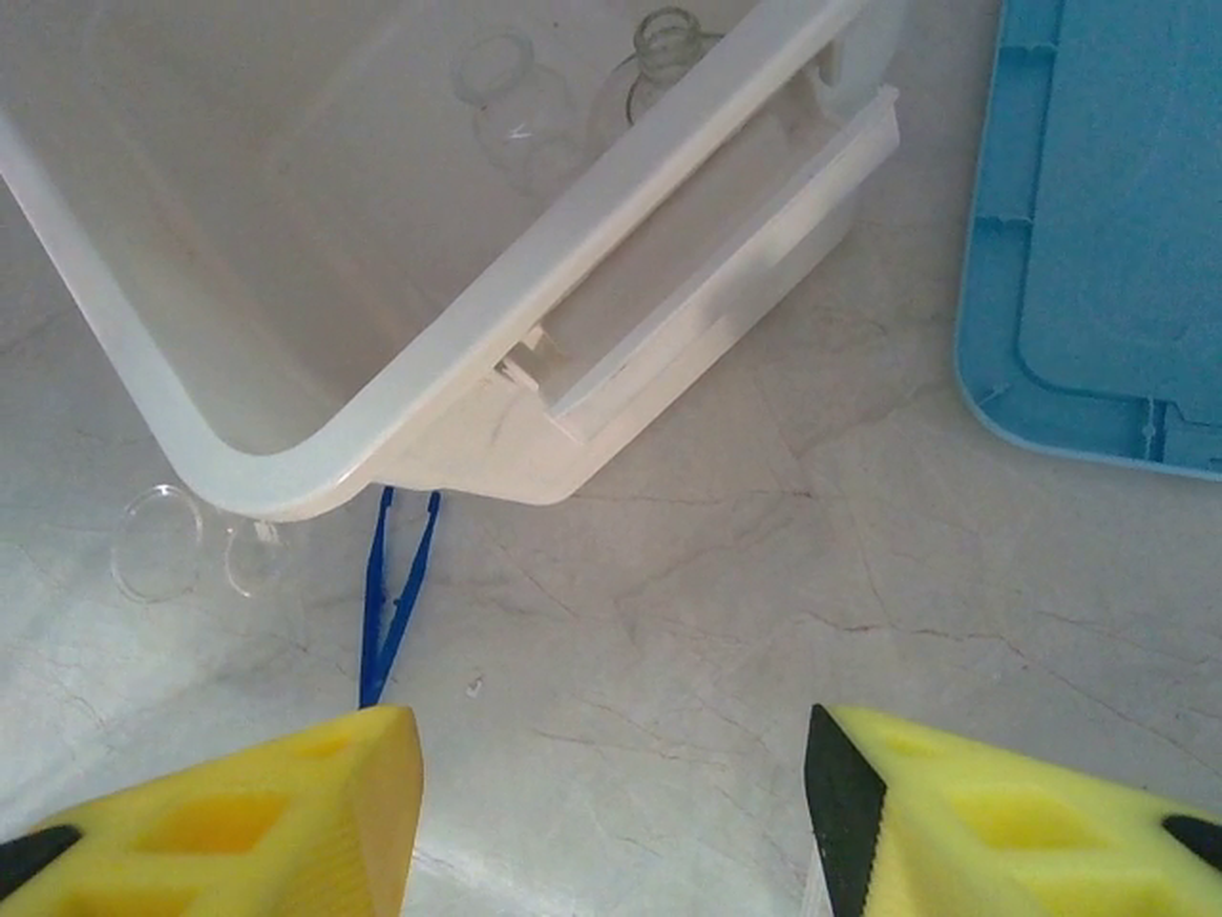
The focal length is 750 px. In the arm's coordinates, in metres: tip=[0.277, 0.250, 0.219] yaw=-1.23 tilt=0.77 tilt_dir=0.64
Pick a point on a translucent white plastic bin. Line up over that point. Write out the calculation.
Translucent white plastic bin: pixel (222, 285)
Going straight down, the gripper lands at: (760, 693)
Offset right in the picture ≈ -0.158 m
Offset up in the picture ≈ 0.132 m
Picture right, in the arm's axes = (cos(yaw), sin(yaw)) = (cos(-1.23), sin(-1.23)) = (0.334, -0.942)
Picture up, in the arm's axes = (-sin(yaw), cos(yaw)) = (0.942, 0.334)
Move = offset right · picture right + offset up · picture up = -0.158 · (0.334, -0.942) + 0.132 · (0.942, 0.334) = (0.072, 0.193) m
Goal = tip + move = (0.277, 0.250) + (0.072, 0.193) = (0.349, 0.443) m
Distance to move = √(0.072² + 0.193²) = 0.206 m
Lined up before the move (within 0.02 m)? 0.206 ≥ 0.02, so no
